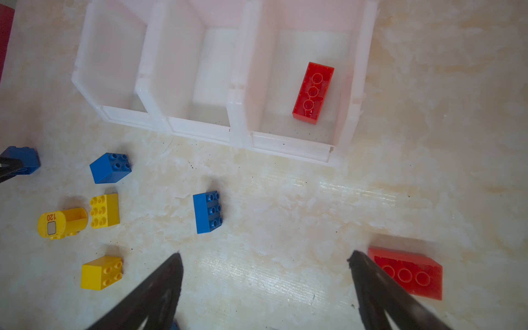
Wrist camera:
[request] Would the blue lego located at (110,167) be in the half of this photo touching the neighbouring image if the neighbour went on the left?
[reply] Yes.
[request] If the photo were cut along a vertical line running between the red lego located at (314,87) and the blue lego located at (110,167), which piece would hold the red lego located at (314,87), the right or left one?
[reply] Right.
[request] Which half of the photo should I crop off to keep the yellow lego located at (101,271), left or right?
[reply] Right.
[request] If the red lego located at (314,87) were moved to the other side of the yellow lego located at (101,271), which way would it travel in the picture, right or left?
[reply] Left.
